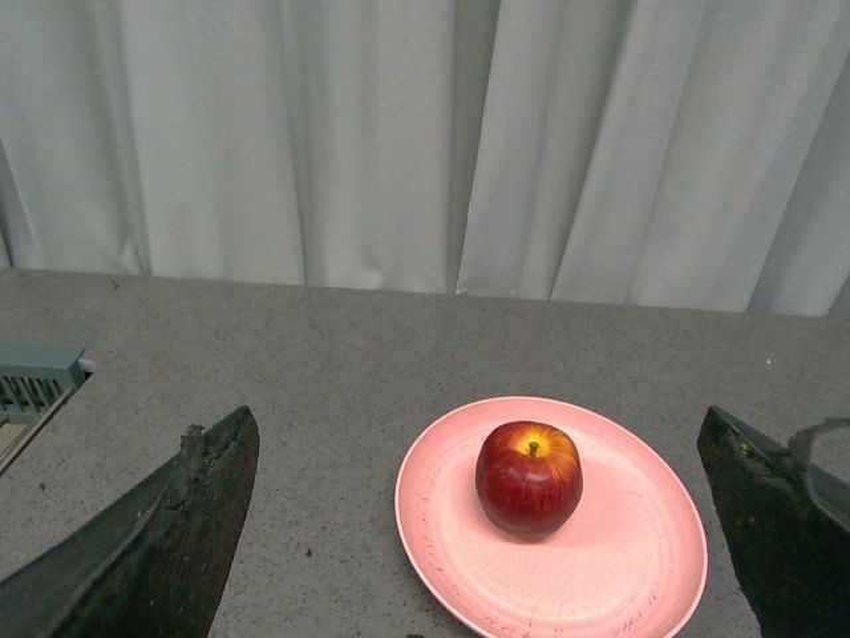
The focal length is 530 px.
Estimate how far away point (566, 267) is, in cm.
67.6
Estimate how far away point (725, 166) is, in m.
0.604
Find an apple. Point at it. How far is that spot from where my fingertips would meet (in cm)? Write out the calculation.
Where the fingertips would meet: pixel (477, 423), depth ≈ 10.2 cm
Apple: pixel (530, 476), depth ≈ 35.5 cm
Forward = object depth − fingertip depth = 35.5 − 10.2 = 25.3 cm
Right of the fingertips ≈ 6.1 cm
Down from the fingertips ≈ 8.2 cm
Total distance = √(forward² + right² + down²) = √(25.3² + 6.1² + 8.2²) = 27.3 cm
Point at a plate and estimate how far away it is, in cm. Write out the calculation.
Position in the image: (624, 560)
Opposite edges: (396, 517), (699, 517)
Span in the image = 699 − 396 = 303 px
Real span ≈ 22.5 cm
Depth = focal length × real span ÷ span in the image = 530 × 22.5 ÷ 303 = 39.4 cm
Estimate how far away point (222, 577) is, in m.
0.086
